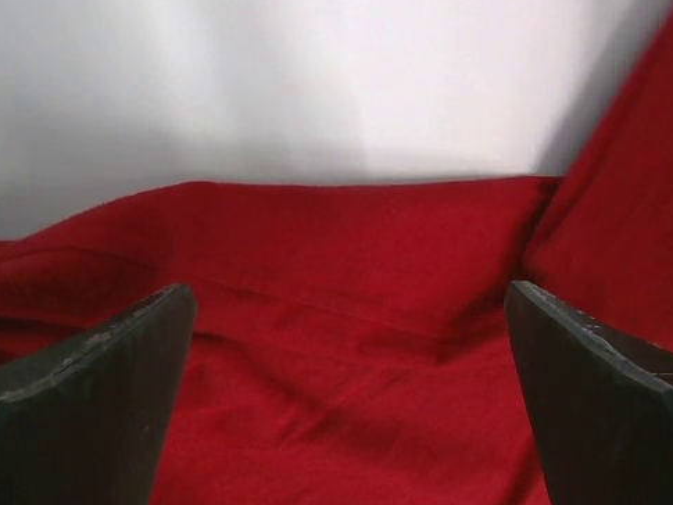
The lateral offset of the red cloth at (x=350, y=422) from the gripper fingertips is 0.1 cm left.
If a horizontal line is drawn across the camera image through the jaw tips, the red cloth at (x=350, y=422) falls below it.
